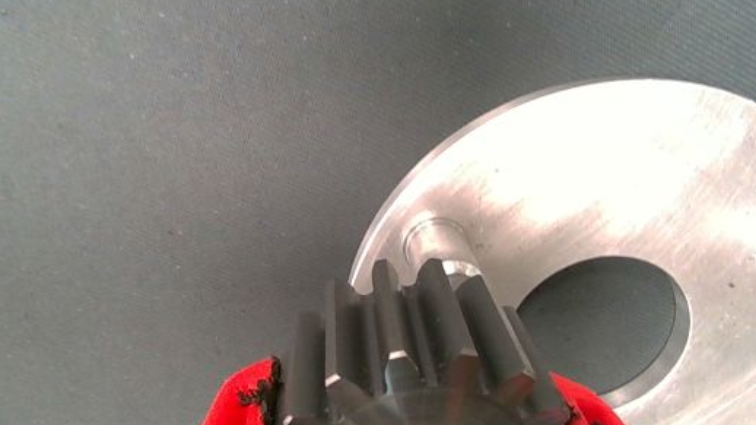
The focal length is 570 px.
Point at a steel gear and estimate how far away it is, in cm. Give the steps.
Location: (422, 416)
Endpoints: (279, 415), (568, 415)
Apparent span = 568 - 279 = 289 px
True span ≈ 3.8 cm
Depth = focal length * true span / apparent span = 570 * 3.8 / 289 = 7.5 cm
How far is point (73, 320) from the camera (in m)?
0.150
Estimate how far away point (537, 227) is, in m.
0.133
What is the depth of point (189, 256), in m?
0.143
